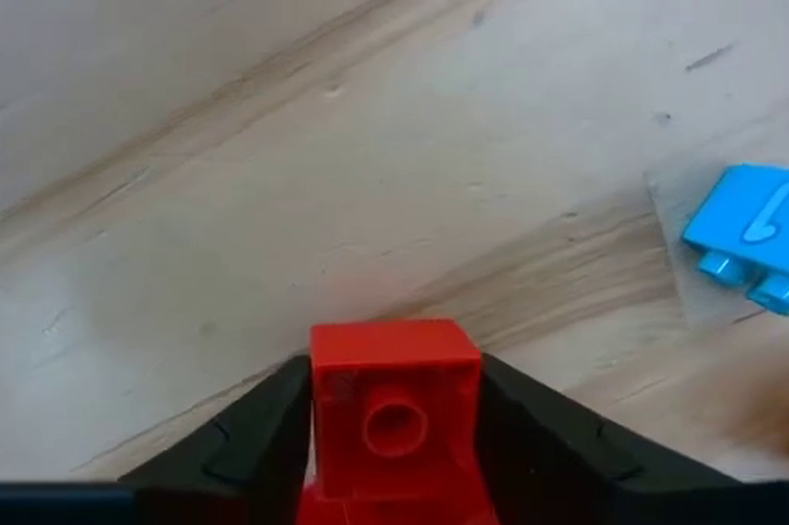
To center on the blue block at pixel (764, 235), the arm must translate right.
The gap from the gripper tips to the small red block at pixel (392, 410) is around 1.7 centimeters.
